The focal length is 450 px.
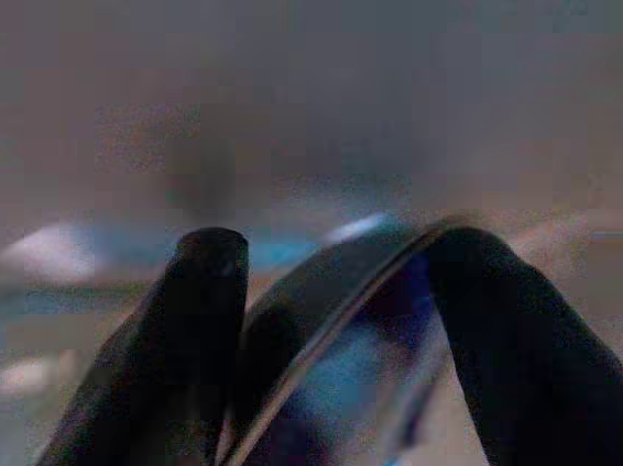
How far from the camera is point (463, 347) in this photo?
0.07 meters

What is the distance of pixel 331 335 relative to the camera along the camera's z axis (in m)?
0.07

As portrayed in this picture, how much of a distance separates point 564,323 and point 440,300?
2.1 centimetres

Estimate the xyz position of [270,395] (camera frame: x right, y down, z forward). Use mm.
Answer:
(-7, 26, 71)

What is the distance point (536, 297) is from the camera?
70mm

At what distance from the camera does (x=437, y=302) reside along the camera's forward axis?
85mm

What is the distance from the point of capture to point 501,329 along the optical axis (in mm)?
67

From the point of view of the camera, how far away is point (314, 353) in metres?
0.07

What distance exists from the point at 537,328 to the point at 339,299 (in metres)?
0.03

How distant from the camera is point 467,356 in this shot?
7.0cm

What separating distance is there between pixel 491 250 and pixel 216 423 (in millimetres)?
56

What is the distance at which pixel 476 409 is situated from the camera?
7.0 centimetres

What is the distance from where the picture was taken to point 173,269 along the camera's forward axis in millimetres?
77

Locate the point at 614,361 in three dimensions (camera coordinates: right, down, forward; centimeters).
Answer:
(4.2, 1.8, 6.2)

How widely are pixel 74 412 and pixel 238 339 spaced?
2.5 cm

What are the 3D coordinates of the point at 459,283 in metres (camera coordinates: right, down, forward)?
(0.025, 0.009, 0.077)
